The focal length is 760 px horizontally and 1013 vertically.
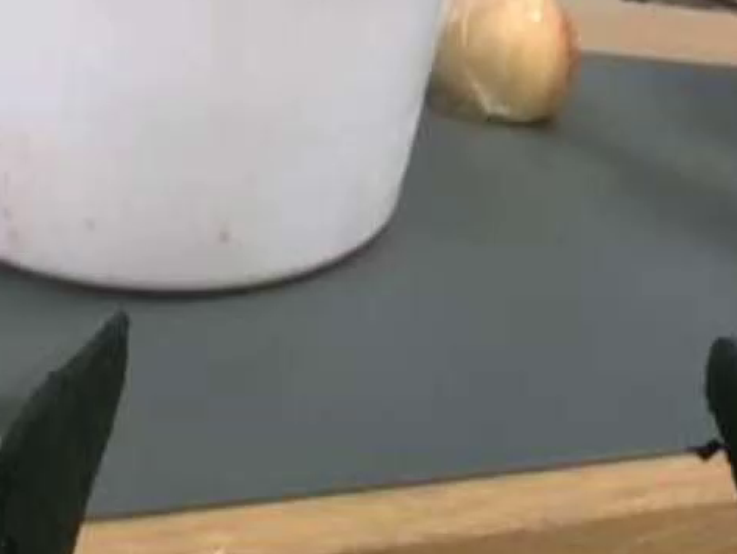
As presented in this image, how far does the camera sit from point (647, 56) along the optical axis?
0.635 metres

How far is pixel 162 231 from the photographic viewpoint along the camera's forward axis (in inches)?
8.55

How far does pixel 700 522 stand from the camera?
203mm

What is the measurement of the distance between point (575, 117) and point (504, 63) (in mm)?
72

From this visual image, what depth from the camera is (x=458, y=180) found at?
0.345m

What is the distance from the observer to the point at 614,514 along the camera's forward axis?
0.630 feet

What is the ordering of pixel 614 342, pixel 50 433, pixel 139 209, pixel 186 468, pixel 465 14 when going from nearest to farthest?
pixel 50 433, pixel 186 468, pixel 139 209, pixel 614 342, pixel 465 14

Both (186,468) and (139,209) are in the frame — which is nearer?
(186,468)

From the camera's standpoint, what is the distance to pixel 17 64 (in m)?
0.193

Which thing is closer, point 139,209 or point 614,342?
point 139,209

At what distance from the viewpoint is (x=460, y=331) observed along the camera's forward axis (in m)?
0.244

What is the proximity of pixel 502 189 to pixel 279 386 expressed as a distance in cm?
16.8

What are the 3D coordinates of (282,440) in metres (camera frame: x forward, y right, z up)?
(0.191, -0.022, -0.031)

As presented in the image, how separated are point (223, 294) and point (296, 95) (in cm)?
5.4

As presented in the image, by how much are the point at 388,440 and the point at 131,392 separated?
0.068 m

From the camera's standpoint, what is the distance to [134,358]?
20.7cm

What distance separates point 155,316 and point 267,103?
0.189 feet

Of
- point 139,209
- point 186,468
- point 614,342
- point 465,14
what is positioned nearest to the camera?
point 186,468

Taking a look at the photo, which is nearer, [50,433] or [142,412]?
[50,433]

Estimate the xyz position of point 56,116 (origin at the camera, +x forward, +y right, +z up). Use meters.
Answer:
(0.198, -0.081, 0.031)

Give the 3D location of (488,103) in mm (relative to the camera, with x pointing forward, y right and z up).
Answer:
(411, 64, 69)

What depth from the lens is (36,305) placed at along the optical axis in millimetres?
217

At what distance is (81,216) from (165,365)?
1.59 inches
